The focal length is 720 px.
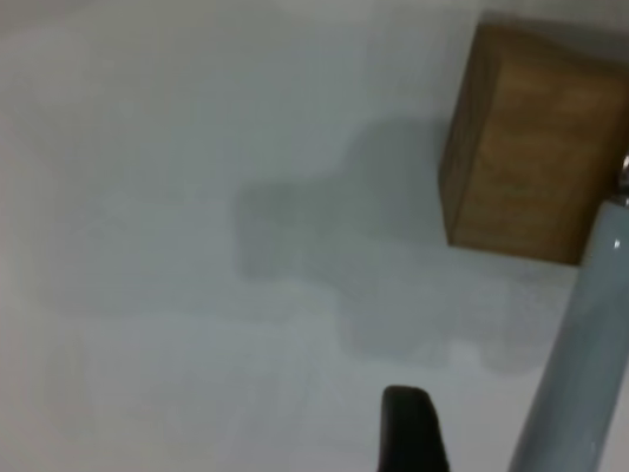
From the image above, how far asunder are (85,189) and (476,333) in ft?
0.312

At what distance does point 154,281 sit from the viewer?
0.556 feet

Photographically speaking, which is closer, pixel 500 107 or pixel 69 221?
pixel 500 107

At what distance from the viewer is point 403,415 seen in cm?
11.2

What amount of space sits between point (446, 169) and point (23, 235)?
0.324 feet

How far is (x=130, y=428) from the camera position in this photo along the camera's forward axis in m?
0.192

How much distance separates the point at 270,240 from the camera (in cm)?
16.2

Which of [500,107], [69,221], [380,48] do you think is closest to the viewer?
[500,107]

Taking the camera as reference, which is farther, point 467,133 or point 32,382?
point 32,382

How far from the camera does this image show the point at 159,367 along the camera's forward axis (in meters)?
0.182

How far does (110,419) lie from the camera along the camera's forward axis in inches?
7.53

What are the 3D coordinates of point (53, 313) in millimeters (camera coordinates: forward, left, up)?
(177, 65, -19)

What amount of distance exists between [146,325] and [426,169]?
0.256ft

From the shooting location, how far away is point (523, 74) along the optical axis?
0.362 ft

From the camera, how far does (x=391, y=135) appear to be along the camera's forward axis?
0.485 feet

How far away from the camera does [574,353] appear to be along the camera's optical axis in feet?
0.377

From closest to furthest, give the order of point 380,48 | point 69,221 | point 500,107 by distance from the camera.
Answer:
point 500,107
point 380,48
point 69,221

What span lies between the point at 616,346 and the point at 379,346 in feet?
0.222

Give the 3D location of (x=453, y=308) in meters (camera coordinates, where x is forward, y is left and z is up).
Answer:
(0.165, -0.032, -0.017)

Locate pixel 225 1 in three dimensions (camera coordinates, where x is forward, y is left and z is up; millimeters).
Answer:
(139, 17, 45)

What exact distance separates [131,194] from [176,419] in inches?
2.57

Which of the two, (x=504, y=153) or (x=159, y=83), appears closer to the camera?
(x=504, y=153)

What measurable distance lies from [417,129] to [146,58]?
57mm
